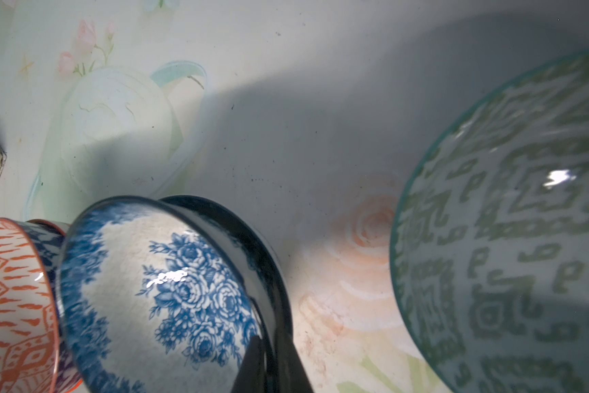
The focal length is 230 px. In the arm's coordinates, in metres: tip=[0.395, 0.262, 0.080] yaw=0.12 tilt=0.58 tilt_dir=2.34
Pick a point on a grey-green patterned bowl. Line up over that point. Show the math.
Grey-green patterned bowl: at (501, 248)
Spot straight below the gripper: (302, 291)
Error right in the picture: about 0.100 m
Error up in the picture: about 0.035 m
Picture right, in the arm's axes = (cos(yaw), sin(yaw)) = (cos(0.12), sin(0.12)) = (0.993, 0.120)
Picture up, in the arm's axes = (-sin(yaw), cos(yaw)) = (-0.120, 0.993)
Move = error right * picture right + error up * picture up = 0.100 * (0.993, 0.120) + 0.035 * (-0.120, 0.993) = (0.095, 0.047) m
Target = tip + move = (0.395, 0.262) + (0.095, 0.047) = (0.490, 0.309) m
Length of the move = sqrt(0.095^2 + 0.047^2) = 0.106 m
Lined up already (within 0.02 m)? 0.106 >= 0.02, so no
